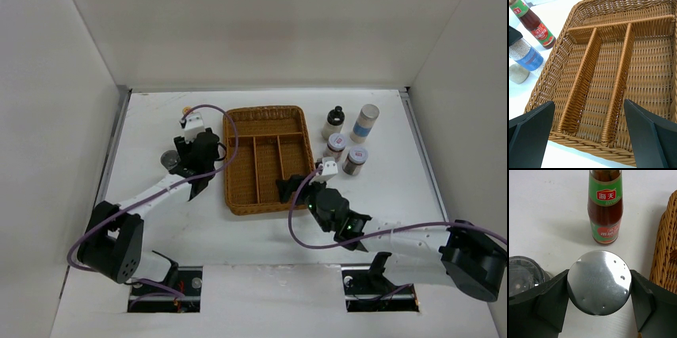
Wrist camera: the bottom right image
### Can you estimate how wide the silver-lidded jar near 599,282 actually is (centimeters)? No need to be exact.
5

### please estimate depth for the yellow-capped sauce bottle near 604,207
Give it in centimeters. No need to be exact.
17

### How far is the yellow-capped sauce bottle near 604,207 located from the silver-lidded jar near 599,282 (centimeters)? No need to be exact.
10

